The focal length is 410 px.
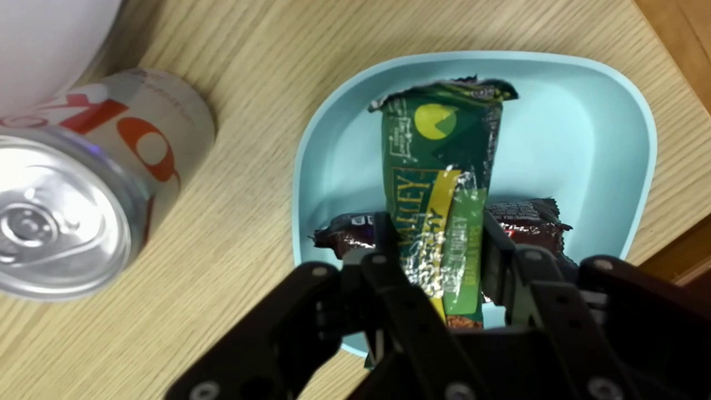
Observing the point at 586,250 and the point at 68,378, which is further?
the point at 68,378

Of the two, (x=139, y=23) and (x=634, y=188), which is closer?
(x=139, y=23)

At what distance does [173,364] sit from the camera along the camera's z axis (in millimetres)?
284

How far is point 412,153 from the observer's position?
0.14 metres

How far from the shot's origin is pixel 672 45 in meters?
0.93

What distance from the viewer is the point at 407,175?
148mm

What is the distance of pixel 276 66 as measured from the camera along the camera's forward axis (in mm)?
201

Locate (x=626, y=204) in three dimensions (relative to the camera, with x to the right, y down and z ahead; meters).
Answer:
(0.146, 0.005, 0.222)

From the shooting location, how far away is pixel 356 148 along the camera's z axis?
0.724 feet

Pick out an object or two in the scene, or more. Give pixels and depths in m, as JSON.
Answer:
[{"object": "green bar", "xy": [435, 188], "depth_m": 0.148}, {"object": "blue tray", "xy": [560, 144], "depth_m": 0.229}, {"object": "silver can", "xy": [158, 130], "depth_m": 0.148}]

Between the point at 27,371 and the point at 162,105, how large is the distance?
24.3cm

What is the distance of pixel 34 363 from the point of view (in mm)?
273

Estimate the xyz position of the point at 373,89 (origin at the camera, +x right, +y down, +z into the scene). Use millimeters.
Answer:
(7, -52, 200)

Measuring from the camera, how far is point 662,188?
248mm

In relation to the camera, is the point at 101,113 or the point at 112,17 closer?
the point at 101,113

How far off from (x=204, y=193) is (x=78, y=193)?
11.5cm

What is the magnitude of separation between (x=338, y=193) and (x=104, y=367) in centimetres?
20.9

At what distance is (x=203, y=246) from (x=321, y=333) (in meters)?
0.15
